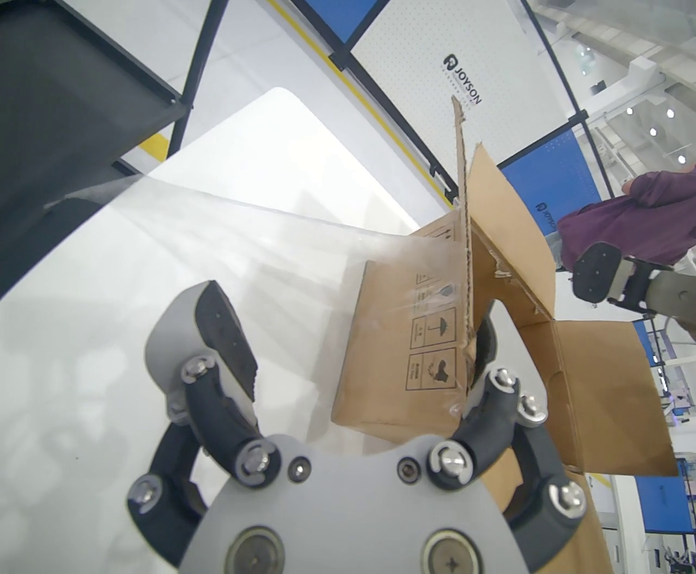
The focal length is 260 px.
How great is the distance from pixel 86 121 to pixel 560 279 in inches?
146.93

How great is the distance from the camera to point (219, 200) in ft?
0.912

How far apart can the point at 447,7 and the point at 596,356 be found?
2.200 meters

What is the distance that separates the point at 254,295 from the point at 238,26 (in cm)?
185.6

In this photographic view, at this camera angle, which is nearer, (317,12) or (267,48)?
(267,48)

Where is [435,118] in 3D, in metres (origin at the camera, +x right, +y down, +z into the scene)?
(0.644, -1.340, 2.011)

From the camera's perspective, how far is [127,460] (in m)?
0.165

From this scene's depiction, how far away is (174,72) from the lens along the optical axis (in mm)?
976

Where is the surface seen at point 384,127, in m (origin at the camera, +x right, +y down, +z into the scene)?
(0.243, -1.277, 2.042)

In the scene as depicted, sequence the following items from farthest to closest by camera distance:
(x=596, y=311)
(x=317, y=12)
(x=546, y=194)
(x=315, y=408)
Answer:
(x=596, y=311) → (x=546, y=194) → (x=317, y=12) → (x=315, y=408)

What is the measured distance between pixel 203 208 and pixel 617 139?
5061 mm

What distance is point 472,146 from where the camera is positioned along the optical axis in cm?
211.2

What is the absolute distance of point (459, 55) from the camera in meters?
1.678

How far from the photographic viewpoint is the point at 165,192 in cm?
24.2

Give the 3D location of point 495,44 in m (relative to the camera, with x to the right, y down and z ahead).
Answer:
(0.927, -1.601, 1.578)

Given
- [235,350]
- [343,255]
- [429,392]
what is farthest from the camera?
[343,255]

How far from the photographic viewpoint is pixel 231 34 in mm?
1267

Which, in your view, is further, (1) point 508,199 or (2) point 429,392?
(1) point 508,199

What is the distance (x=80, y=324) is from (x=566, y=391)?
22.25 inches

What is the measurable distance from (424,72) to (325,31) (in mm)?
768

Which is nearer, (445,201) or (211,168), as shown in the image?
(211,168)

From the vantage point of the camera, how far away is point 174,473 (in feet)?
0.217

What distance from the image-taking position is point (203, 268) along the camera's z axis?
24.5 cm
